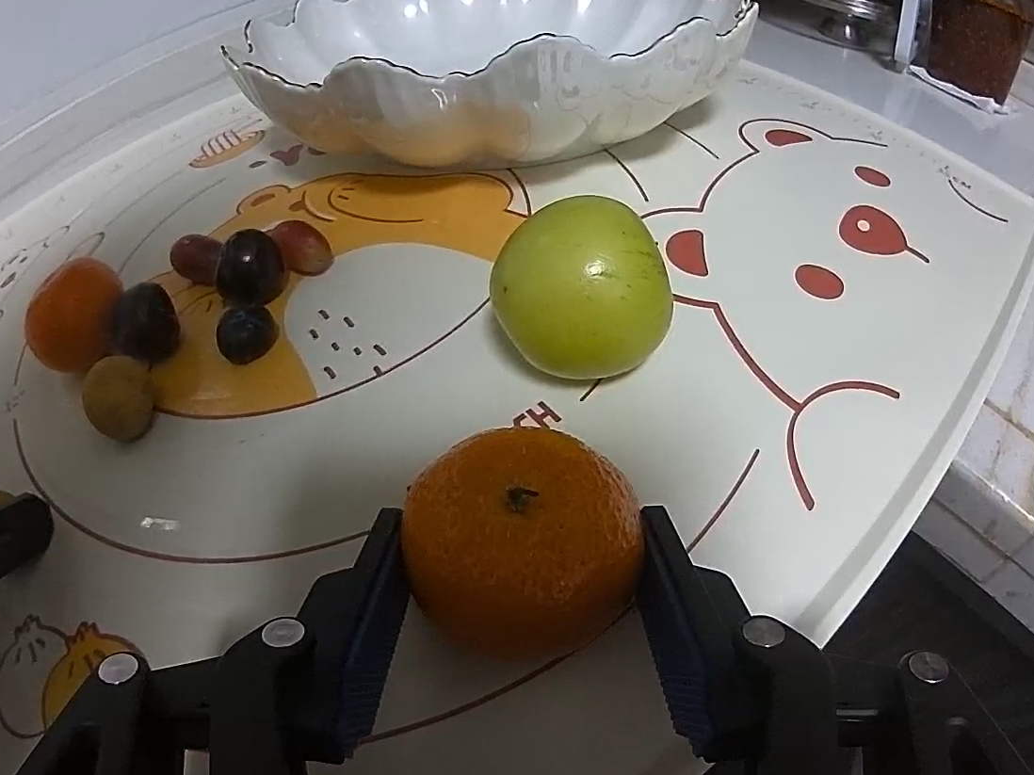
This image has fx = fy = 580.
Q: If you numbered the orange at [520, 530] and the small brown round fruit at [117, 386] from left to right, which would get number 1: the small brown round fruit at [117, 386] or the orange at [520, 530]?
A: The small brown round fruit
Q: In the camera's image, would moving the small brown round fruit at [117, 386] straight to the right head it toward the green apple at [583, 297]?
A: Yes
